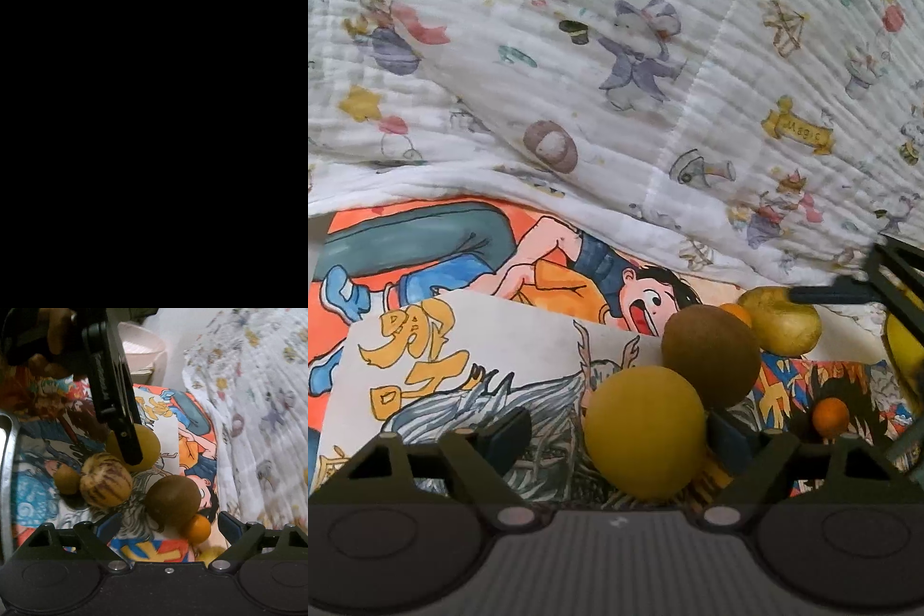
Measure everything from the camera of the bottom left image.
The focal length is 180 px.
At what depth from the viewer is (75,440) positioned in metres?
0.202

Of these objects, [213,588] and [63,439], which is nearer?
[213,588]

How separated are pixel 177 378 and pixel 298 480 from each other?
0.553m

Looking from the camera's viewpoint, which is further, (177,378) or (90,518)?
(177,378)

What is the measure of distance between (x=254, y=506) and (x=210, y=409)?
0.644ft

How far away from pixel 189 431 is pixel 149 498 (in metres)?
0.150

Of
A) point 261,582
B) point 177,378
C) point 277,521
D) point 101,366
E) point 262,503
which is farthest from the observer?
point 177,378

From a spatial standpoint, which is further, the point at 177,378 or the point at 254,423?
the point at 177,378

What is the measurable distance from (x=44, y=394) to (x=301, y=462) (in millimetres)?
346

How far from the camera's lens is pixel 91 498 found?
14.8cm

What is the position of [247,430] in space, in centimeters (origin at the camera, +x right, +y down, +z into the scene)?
(14.0, -5.1, 23.9)

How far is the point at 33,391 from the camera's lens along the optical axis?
203 millimetres

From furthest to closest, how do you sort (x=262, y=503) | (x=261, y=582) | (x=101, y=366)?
1. (x=262, y=503)
2. (x=101, y=366)
3. (x=261, y=582)

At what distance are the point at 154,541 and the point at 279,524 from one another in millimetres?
148

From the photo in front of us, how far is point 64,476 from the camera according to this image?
158 millimetres

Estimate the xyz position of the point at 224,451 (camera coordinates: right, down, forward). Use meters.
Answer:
(0.111, -0.018, 0.265)

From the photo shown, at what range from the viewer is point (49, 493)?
161mm

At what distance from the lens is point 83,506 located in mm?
170

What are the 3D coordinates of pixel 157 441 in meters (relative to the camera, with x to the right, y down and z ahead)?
(0.003, -0.023, 0.196)

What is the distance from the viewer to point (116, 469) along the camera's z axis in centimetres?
15.4

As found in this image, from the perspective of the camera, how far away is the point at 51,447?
0.183 m

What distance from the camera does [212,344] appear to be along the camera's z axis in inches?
14.13

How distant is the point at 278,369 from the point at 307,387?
0.066 m
